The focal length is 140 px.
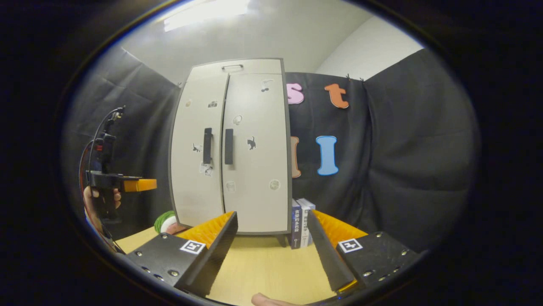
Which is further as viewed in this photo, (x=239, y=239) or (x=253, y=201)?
(x=239, y=239)

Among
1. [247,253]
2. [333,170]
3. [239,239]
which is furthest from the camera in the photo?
[333,170]

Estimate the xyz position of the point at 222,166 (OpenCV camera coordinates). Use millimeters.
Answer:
(-196, 46, 510)

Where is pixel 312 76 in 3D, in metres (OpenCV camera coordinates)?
(0.365, -0.828, 1.019)

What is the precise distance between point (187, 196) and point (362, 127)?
4.186 feet

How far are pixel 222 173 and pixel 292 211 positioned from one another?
34.8 cm

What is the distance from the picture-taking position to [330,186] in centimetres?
94.2

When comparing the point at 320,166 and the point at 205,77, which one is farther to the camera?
the point at 320,166

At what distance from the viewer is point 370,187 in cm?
90.2

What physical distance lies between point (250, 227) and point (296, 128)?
0.775 meters

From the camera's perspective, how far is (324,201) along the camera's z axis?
0.943 meters

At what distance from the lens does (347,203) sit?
962 millimetres

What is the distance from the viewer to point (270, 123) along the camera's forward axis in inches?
21.02

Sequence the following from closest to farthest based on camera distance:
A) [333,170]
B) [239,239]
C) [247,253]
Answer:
[247,253]
[239,239]
[333,170]

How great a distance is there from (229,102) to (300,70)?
8.080 feet

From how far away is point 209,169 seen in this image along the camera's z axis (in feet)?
1.655

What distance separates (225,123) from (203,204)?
40.0 centimetres

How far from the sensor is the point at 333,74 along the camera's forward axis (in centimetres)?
154.6

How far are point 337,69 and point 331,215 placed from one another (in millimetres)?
2099

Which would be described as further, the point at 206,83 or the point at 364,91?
the point at 364,91

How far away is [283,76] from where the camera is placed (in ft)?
1.859

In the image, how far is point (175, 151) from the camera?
49.6cm

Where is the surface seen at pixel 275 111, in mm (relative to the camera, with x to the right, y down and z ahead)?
(13, -213, 541)
